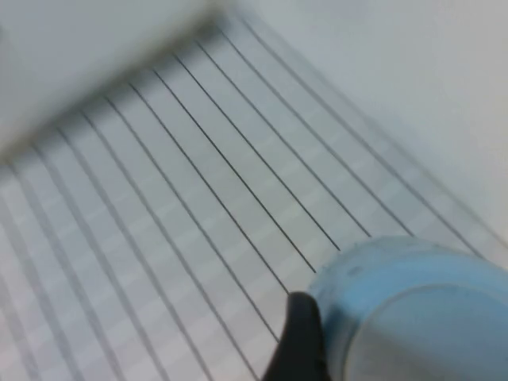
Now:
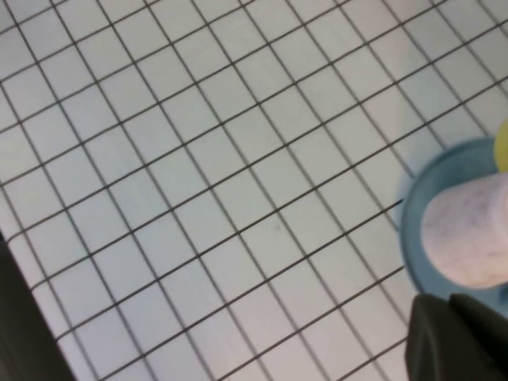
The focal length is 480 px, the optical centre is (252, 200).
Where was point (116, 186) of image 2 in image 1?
out of view
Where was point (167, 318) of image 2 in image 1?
out of view
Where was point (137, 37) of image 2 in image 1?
[98, 292]
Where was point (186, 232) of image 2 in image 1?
out of view
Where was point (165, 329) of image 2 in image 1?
out of view
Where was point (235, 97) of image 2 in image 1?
[176, 342]
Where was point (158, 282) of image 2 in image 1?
out of view
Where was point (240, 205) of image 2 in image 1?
out of view
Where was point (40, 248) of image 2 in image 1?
out of view
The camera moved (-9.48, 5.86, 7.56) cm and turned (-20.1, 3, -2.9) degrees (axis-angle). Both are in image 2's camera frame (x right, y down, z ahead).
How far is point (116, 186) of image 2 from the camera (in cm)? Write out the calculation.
Match in image 1: out of view, so can't triangulate
Depth ~ 43.2 cm
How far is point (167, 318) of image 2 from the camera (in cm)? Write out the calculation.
Match in image 1: out of view, so can't triangulate
Depth ~ 40.4 cm
